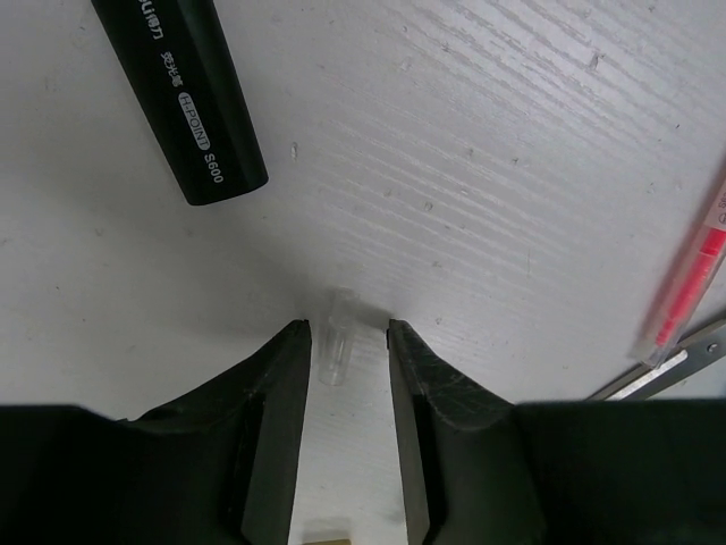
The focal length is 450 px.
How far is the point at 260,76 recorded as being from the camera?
0.12 metres

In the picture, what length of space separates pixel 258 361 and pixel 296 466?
3.5 centimetres

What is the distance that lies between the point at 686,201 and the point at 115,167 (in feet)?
0.58

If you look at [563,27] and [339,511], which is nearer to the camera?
[563,27]

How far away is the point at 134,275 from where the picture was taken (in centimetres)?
13.7

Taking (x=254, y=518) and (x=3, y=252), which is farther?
(x=3, y=252)

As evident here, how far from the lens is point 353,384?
0.525 ft

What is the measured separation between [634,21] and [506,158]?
0.159ft

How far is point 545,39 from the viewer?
4.74 inches

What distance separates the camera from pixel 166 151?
117mm

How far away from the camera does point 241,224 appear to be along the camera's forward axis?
13.4 cm

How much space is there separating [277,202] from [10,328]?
9.6 cm

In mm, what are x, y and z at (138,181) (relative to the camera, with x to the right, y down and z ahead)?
(-65, -28, 127)

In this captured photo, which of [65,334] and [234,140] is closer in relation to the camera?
[234,140]

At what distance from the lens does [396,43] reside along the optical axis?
118 mm

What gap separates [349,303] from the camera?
147 millimetres

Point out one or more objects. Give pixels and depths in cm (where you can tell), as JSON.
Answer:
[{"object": "small clear stub", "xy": [336, 346]}, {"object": "pink-capped marker", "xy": [689, 281], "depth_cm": 15.0}]

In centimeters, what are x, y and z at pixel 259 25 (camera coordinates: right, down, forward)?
(-2.8, -6.5, 11.4)
